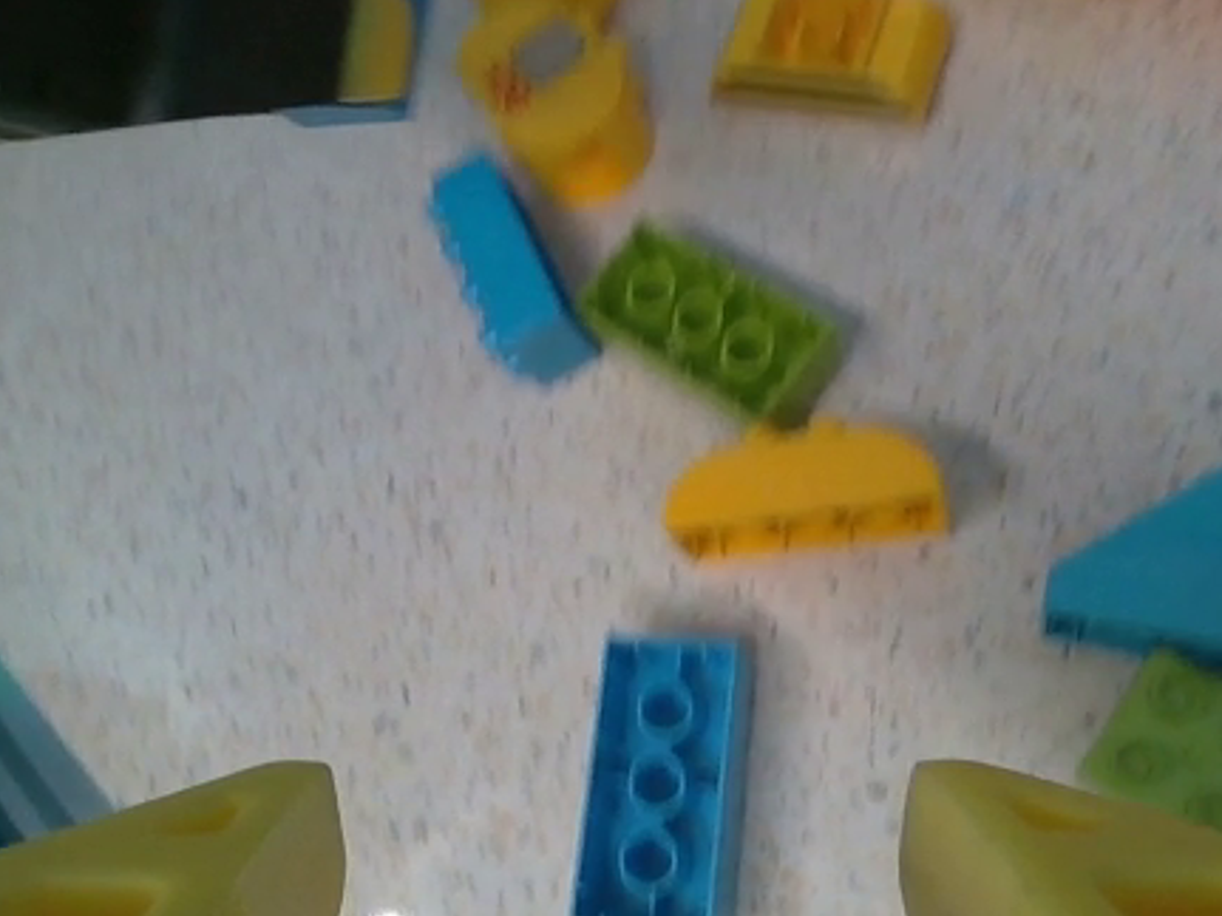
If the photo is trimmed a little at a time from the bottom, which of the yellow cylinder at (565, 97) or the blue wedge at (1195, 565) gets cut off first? the blue wedge
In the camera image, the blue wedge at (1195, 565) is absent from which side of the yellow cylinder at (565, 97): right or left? left
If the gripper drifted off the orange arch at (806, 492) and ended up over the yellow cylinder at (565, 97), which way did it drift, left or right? left
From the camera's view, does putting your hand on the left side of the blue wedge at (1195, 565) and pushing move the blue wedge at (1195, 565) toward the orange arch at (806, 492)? no
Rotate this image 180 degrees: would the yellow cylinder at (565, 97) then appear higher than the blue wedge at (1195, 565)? no
